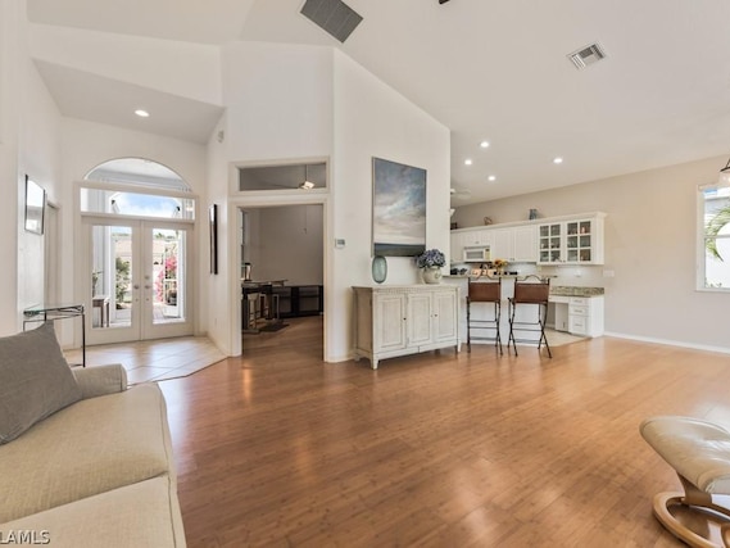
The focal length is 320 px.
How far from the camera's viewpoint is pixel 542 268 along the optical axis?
715 cm

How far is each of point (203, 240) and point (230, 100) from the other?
2423mm

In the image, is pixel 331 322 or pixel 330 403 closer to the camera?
pixel 330 403

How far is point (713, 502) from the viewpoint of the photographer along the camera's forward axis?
166 cm

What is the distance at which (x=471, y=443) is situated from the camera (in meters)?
2.22

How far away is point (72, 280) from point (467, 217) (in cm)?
856

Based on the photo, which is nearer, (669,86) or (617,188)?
(669,86)

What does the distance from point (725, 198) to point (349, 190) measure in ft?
19.3

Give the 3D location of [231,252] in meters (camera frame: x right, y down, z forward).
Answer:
(-1.84, -0.30, 4.42)

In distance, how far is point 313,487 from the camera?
1.78m

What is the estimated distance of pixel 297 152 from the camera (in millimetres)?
4158

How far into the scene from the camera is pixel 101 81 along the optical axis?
3811mm

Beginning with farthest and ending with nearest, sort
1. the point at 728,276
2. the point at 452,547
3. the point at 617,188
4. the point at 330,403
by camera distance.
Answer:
the point at 617,188 → the point at 728,276 → the point at 330,403 → the point at 452,547

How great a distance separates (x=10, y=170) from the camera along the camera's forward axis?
9.56ft

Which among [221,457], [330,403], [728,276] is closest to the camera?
[221,457]

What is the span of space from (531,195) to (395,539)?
7672 millimetres

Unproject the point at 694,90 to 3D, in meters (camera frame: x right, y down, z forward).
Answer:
(3.80, -2.11, 3.63)

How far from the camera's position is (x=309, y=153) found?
4133 mm

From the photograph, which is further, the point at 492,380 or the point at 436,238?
the point at 436,238

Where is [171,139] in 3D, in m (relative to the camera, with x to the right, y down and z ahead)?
(-3.22, -2.24, 5.32)

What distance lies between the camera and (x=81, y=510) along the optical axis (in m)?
0.88

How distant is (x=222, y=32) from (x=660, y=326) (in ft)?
26.4

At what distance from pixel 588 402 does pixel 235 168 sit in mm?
4822
